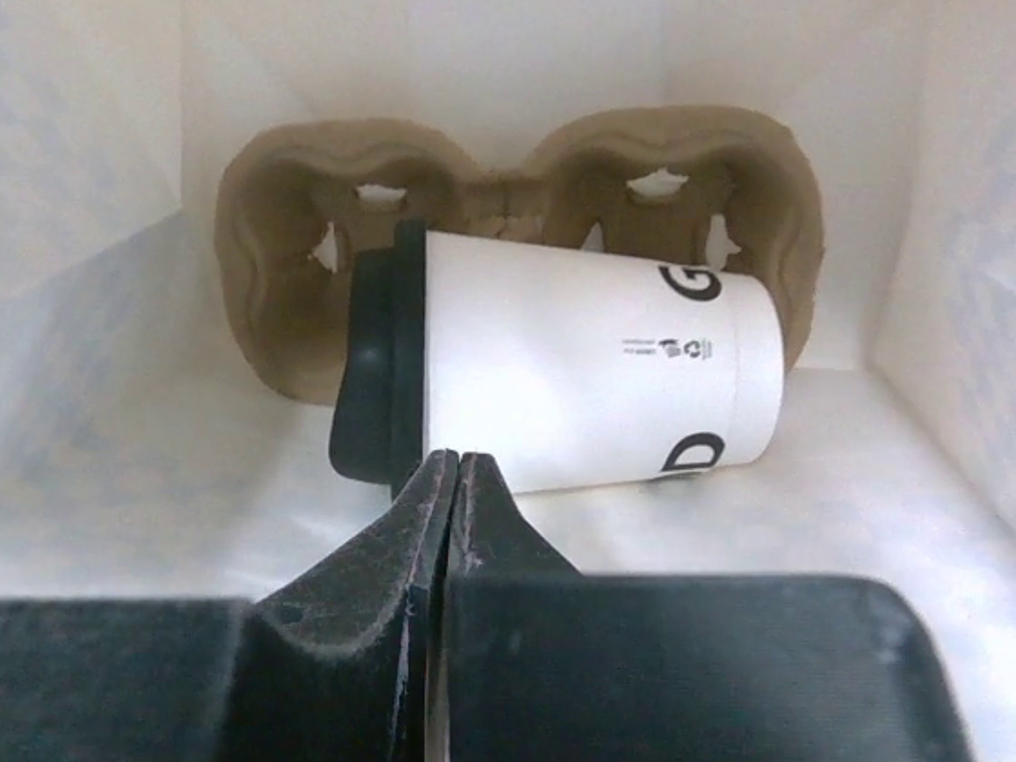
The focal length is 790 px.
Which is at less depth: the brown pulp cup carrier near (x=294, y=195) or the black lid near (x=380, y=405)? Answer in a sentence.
The black lid sits closer.
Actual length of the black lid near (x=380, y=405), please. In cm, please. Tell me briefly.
Approximately 6.6 cm.
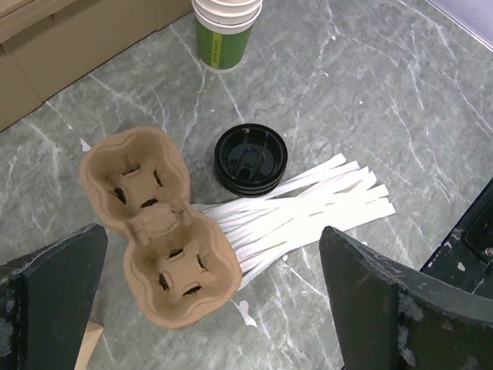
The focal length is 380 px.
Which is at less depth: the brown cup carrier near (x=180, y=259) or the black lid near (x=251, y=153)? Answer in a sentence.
The brown cup carrier sits closer.
